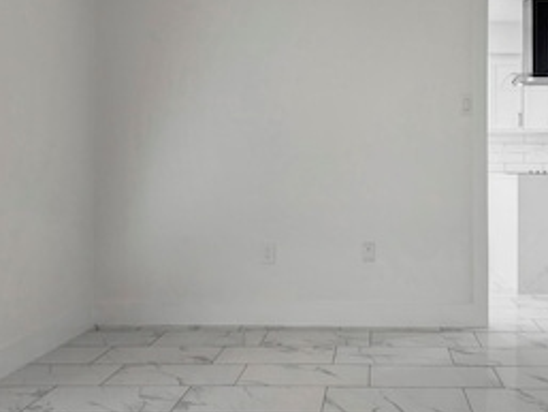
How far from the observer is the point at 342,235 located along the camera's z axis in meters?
3.99

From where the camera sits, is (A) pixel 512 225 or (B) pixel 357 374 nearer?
(B) pixel 357 374

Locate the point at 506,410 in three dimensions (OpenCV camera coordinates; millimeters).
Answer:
(957, 831, 2559)

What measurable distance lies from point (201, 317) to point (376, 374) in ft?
4.61

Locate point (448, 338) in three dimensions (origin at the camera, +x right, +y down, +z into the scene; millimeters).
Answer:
(1036, 766, 3683)

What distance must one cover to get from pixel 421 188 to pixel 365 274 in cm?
63

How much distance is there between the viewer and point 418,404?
2677 millimetres

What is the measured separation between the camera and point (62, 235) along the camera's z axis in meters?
3.82

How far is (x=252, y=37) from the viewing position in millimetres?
3988

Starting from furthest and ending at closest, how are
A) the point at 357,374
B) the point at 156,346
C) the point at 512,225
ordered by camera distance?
the point at 512,225, the point at 156,346, the point at 357,374

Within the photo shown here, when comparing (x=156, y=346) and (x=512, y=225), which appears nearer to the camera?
(x=156, y=346)

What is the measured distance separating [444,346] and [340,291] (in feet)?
2.54

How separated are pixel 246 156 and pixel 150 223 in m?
0.73

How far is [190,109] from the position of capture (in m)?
4.08

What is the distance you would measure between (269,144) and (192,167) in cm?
50

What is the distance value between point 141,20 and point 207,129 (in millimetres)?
798

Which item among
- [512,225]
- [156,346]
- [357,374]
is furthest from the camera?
[512,225]

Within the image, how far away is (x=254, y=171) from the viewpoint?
405 cm

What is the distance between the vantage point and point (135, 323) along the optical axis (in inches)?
165

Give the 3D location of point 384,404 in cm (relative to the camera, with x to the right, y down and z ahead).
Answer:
(48, 82, 270)

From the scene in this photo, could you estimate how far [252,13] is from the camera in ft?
13.0

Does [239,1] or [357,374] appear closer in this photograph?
[357,374]

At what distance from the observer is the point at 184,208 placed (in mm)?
4125
